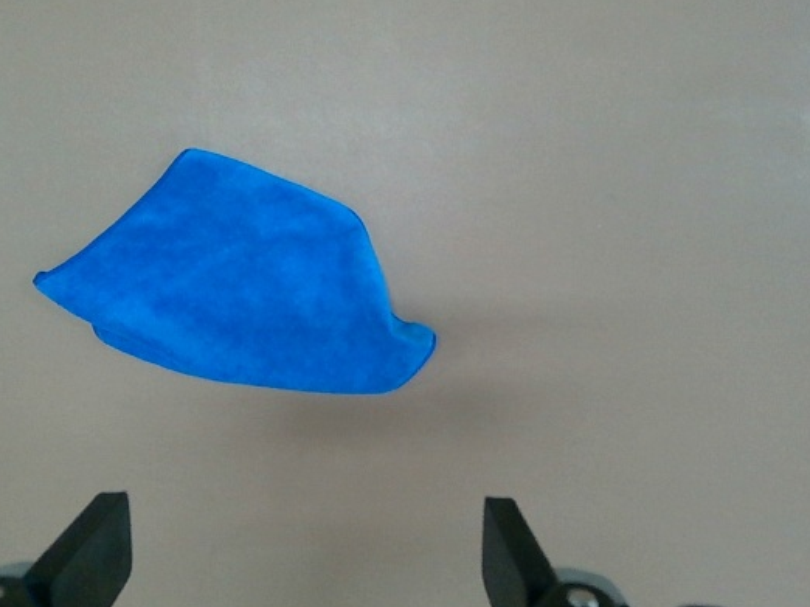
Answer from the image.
1. I'm curious how wide the blue towel at pixel x=235, y=274 is. No need to be exact.
Close to 197 mm.
2. What is the longest dimension of the blue towel at pixel x=235, y=274? No need to be exact.
Looks like 319 mm.
